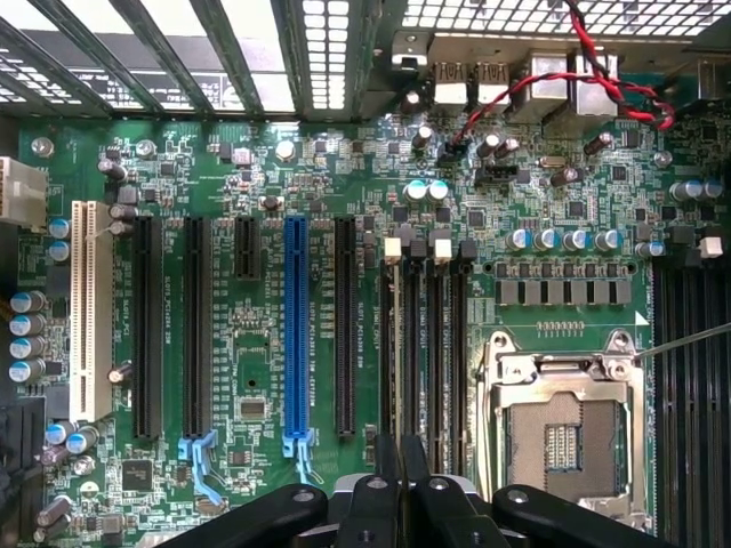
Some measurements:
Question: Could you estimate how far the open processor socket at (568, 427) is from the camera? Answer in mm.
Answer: 196 millimeters

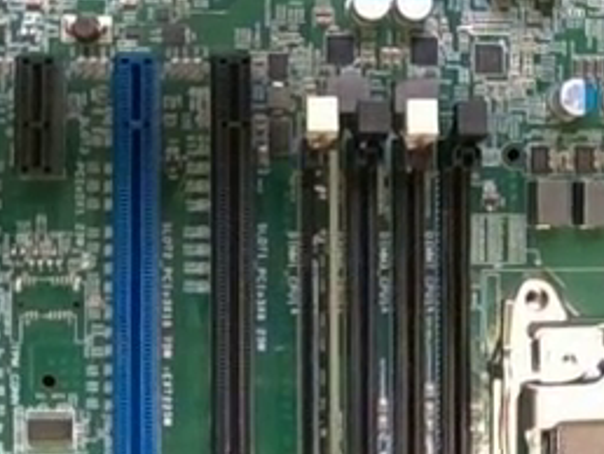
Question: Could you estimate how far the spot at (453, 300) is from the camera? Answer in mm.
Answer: 202 millimeters

